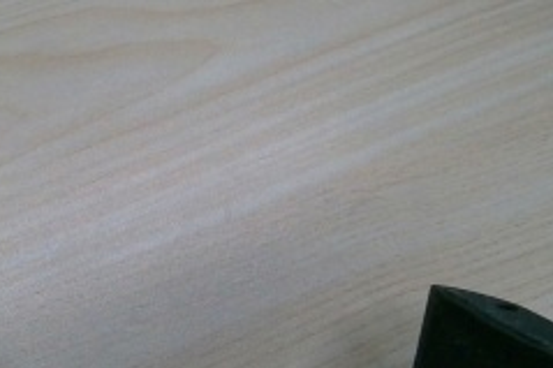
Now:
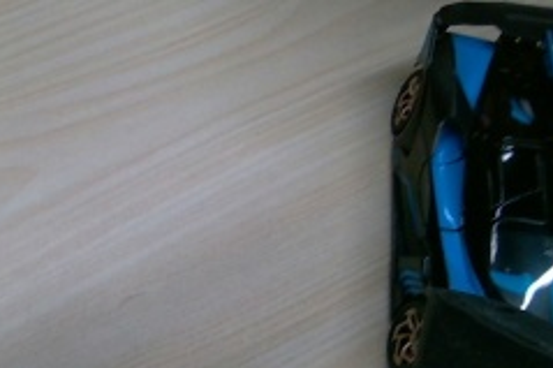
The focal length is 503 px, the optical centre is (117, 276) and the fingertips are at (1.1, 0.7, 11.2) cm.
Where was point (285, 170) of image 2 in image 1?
[552, 64]
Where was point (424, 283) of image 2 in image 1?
out of view
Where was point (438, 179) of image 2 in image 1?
out of view
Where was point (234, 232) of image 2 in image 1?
[496, 132]
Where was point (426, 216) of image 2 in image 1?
out of view
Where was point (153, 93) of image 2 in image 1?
out of view
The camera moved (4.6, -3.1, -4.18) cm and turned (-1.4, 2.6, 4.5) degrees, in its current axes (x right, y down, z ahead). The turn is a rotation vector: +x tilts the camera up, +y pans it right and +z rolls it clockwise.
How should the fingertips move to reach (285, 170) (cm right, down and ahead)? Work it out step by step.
Same point in image 1: (552, 64)
Lens distortion: small
Corrected for the turn = (552, 64) rotated by (1.4, -2.6, -4.5) degrees = (500, 25)
Parallax in x = 500 - 285 = 215 px
Pixels from centre = 500 - 117 = 383 px
Depth = (focal length * move right - pixels from centre * move ahead) / parallax = (503 * 4.6 - 383 * (-4.18)) / 215 = (2313.8 - (-1600.94)) / 215 = 3914.74 / 215 = 18.2 cm
Right of the camera = (x - centre x) * depth / focal length = (285 - 117) * 18.2 / 503 = 6.1 cm
Down from the camera = (y - centre y) * depth / focal length = (170 - 276) * 18.2 / 503 = -3.8 cm
Offset = (right, down, depth) - fingertips = (6.1, -3.8, 18.2) - (1.1, 0.7, 11.2) = (5.0, -4.5, 7.0) cm
Is that point where the fingertips would close? no
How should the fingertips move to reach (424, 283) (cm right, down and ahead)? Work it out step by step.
Same point in image 1: out of view, so can't triangulate
Depth by eye ~ 14.0 cm
Right of the camera = (x - centre x) * depth / focal length = (424 - 117) * 14.0 / 503 = 8.5 cm
Down from the camera = (y - centre y) * depth / focal length = (283 - 276) * 14.0 / 503 = 0.2 cm
Offset = (right, down, depth) - fingertips = (8.5, 0.2, 14.0) - (1.1, 0.7, 11.2) = (7.4, -0.5, 2.8) cm
Is that point where the fingertips would close? no
